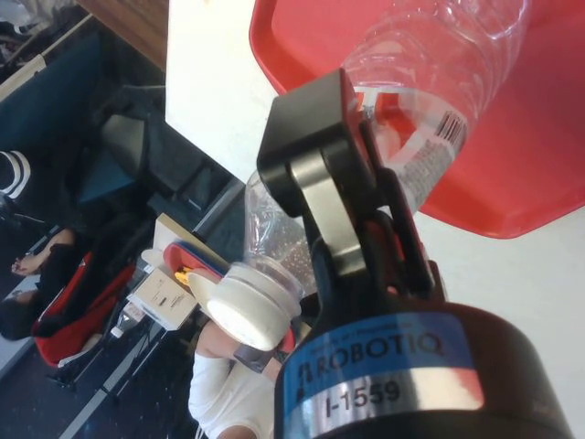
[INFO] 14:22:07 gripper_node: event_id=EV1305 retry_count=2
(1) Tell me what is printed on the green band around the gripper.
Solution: The band is blue, and it reads ROBOTIQ.
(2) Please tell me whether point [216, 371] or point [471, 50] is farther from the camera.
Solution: Point [216, 371]
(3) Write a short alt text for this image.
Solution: A robot gripper at a clear plastic bottle beside a red tray.
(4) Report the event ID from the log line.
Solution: The event ID is EV1305.
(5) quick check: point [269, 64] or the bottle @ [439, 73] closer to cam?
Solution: The bottle @ [439, 73]
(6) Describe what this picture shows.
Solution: A black Robotiq gripper is at a clear plastic bottle with a white cap, above a white table with a red tray, with people and clutter in the background.
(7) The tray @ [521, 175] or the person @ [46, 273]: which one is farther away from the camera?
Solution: The person
